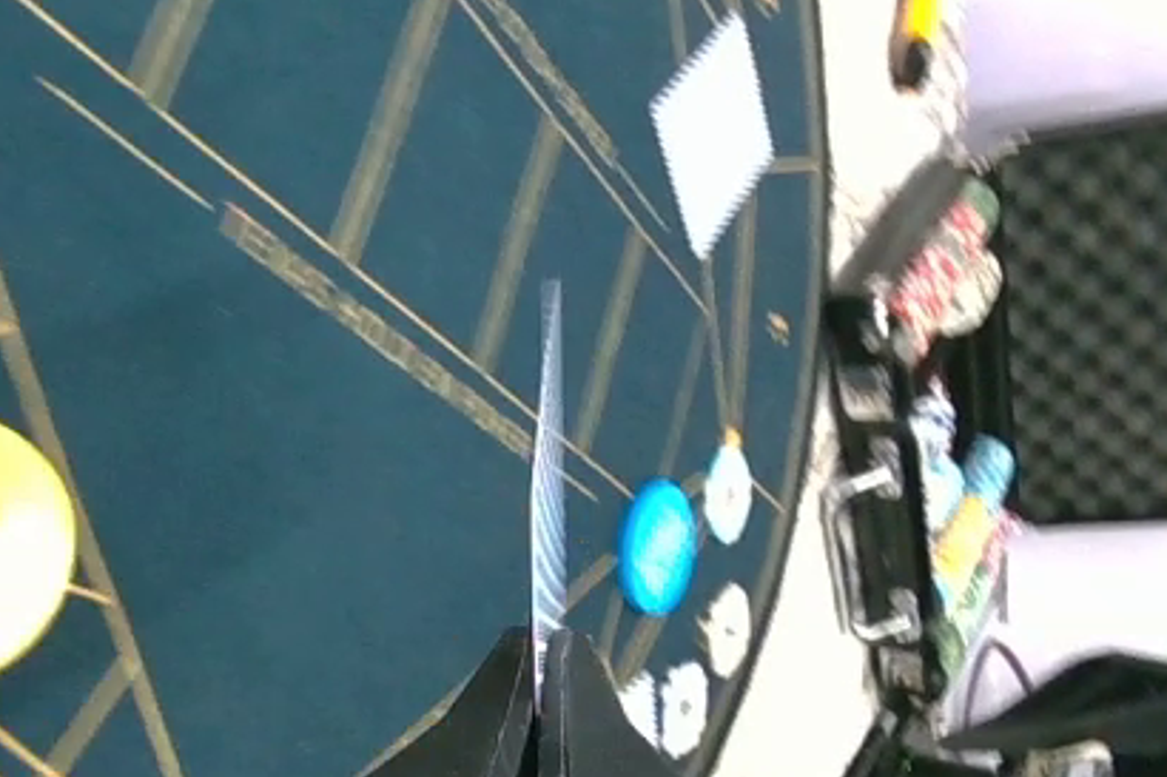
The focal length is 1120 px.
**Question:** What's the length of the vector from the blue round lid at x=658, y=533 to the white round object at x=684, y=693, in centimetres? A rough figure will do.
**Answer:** 8 centimetres

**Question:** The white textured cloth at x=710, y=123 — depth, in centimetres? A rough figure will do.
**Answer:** 44 centimetres

